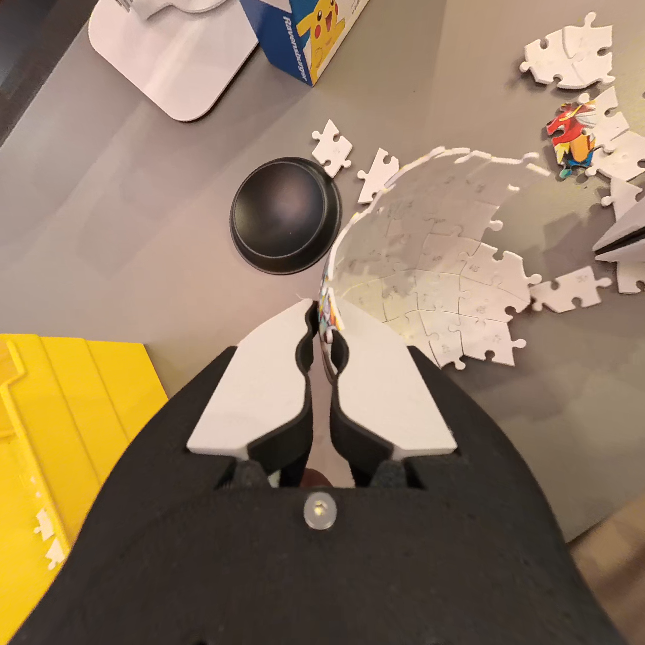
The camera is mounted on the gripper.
Q: Find the depth of the surface at (x=75, y=24).
A: 10 inches
Q: Depth estimate for the surface at (x=143, y=333), please.
A: 9 inches
Q: For this image, determine the depth of the surface at (x=436, y=348).
A: 7 inches
Q: What's the camera depth reading for the surface at (x=523, y=310)?
A: 7 inches
Q: Find out if the surface at (x=372, y=595) is farther than 0.7 inches from the camera
A: yes
